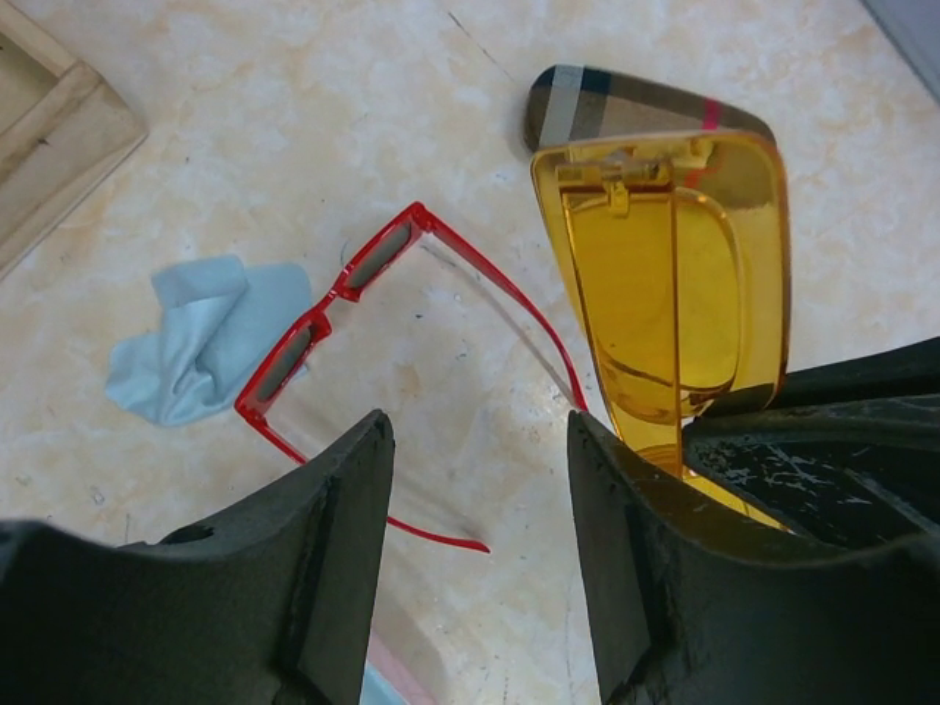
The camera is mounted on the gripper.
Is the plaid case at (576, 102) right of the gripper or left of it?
right
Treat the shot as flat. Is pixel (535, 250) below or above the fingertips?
above
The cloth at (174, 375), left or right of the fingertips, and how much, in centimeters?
left: 15.8 cm
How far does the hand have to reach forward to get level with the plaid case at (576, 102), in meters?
0.247 m
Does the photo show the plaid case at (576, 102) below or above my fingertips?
above
